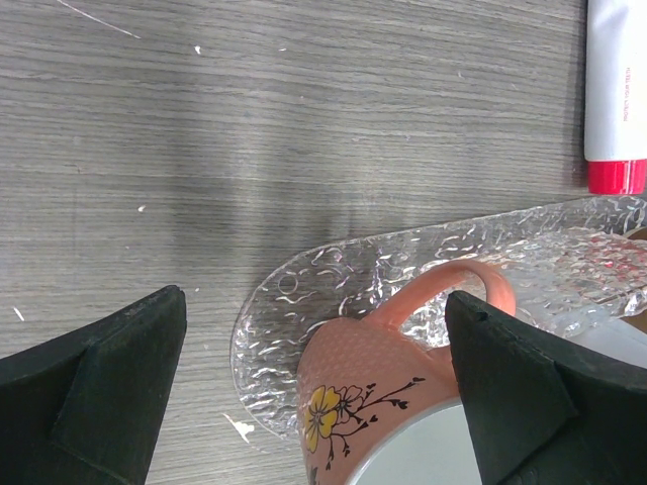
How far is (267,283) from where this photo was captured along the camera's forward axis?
218 mm

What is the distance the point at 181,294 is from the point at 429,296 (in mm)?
105

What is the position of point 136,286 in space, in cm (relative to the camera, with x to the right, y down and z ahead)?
(-8.6, 2.0, 20.0)

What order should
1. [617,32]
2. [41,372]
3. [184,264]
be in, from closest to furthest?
[41,372] → [184,264] → [617,32]

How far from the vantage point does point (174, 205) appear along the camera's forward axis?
0.197 m

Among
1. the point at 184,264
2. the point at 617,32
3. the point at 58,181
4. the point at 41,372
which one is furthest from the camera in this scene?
the point at 617,32

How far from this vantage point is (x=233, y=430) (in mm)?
232

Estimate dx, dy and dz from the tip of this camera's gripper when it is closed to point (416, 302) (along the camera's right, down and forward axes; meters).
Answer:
(0.045, 0.008, 0.047)

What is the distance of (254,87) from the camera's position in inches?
7.70

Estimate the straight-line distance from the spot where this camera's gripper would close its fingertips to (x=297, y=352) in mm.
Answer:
91

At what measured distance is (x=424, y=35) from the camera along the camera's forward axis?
0.213 meters

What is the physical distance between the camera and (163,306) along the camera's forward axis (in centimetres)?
12.7

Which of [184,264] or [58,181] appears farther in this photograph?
[184,264]

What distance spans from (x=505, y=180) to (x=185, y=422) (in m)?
0.217

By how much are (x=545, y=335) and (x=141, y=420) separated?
0.334 ft

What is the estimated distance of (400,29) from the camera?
0.685ft

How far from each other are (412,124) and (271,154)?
7.4cm

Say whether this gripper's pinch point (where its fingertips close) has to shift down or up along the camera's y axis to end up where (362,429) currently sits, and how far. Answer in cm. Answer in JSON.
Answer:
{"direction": "down", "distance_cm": 3.9}

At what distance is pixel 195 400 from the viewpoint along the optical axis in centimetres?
22.2

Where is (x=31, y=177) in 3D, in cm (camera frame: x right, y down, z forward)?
(-12.0, -2.7, 17.8)

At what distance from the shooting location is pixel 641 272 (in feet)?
0.613

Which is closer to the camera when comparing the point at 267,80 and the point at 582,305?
the point at 582,305

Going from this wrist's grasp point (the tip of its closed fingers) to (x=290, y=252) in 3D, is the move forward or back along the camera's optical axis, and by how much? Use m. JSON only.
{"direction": "forward", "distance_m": 0.069}

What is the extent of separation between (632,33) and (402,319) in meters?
0.191

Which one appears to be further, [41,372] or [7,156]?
[7,156]

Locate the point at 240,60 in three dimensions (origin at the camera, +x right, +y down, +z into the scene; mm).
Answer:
(-37, -80, 191)
